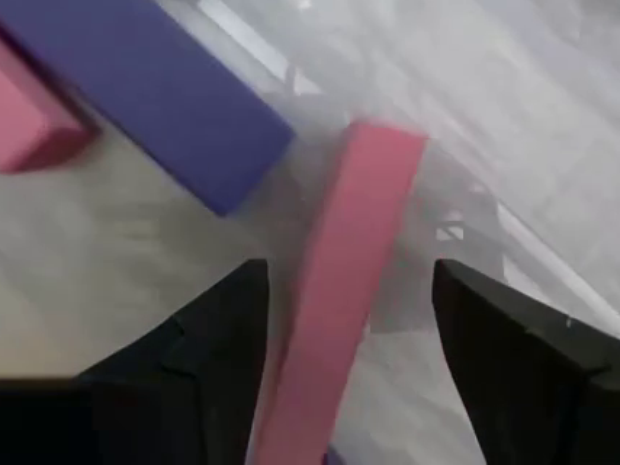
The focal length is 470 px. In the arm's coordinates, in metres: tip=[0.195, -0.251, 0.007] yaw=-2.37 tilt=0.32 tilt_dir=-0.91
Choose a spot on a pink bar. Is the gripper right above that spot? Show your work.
Pink bar: at (343, 256)
Spot straight below the gripper: (347, 283)
Error right in the image ≈ -0.002 m
Error up in the image ≈ 0.008 m
Image right, in the arm's axes = (cos(yaw), sin(yaw)) = (cos(-2.37), sin(-2.37)) = (-0.717, -0.697)
Image up, in the arm's axes = (-sin(yaw), cos(yaw)) = (0.697, -0.717)
Move = error right × image right + error up × image up = -0.002 × (-0.717, -0.697) + 0.008 × (0.697, -0.717) = (0.007, -0.004) m
Goal = tip + move = (0.195, -0.251) + (0.007, -0.004) = (0.202, -0.255) m
Distance to move = √(0.007² + (-0.004)²) = 0.008 m
Lined up (within 0.02 m)? 0.008 < 0.02, so yes
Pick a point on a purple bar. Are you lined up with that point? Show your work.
Purple bar: at (127, 66)
Spot straight below the gripper: (347, 283)
Error right in the image ≈ -0.048 m
Error up in the image ≈ 0.048 m
Image right, in the arm's axes = (cos(yaw), sin(yaw)) = (cos(-2.37), sin(-2.37)) = (-0.717, -0.697)
Image up, in the arm's axes = (-sin(yaw), cos(yaw)) = (0.697, -0.717)
Move = error right × image right + error up × image up = -0.048 × (-0.717, -0.697) + 0.048 × (0.697, -0.717) = (0.068, -0.001) m
Goal = tip + move = (0.195, -0.251) + (0.068, -0.001) = (0.263, -0.252) m
Distance to move = √(0.068² + (-0.001)²) = 0.068 m
Lined up (within 0.02 m)? 0.068 ≥ 0.02, so no
